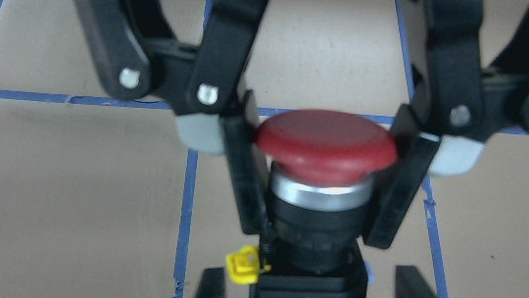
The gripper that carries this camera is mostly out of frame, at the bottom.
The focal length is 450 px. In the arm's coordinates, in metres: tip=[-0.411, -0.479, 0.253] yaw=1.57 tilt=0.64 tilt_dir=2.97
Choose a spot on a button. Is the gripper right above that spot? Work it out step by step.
Button: at (324, 148)
Where the gripper would land: (308, 290)
Offset right in the image ≈ -0.006 m, ignoring height (the point only appears right of the landing spot because of the viewpoint)
Offset up in the image ≈ 0.022 m
Image right, in the arm's axes = (cos(yaw), sin(yaw)) = (cos(1.57), sin(1.57)) = (0.001, 1.000)
Image up, in the arm's axes = (-sin(yaw), cos(yaw)) = (-1.000, 0.001)
Move = offset right · image right + offset up · image up = -0.006 · (0.001, 1.000) + 0.022 · (-1.000, 0.001) = (-0.022, -0.006) m
Target = tip + move = (-0.411, -0.479) + (-0.022, -0.006) = (-0.433, -0.485) m
Length of the move = √((-0.022)² + (-0.006)²) = 0.023 m
Lined up (within 0.02 m)? 0.023 ≥ 0.02, so no
